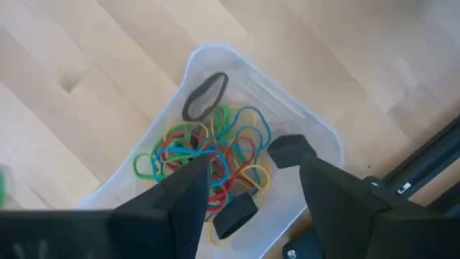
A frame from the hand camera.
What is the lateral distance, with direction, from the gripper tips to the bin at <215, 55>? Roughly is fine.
1 inch to the left or so.

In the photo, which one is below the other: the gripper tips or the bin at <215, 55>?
In the photo, the gripper tips are below the bin at <215, 55>.

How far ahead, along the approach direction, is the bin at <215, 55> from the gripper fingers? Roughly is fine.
Approximately 6 inches.

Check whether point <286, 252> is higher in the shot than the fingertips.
No.

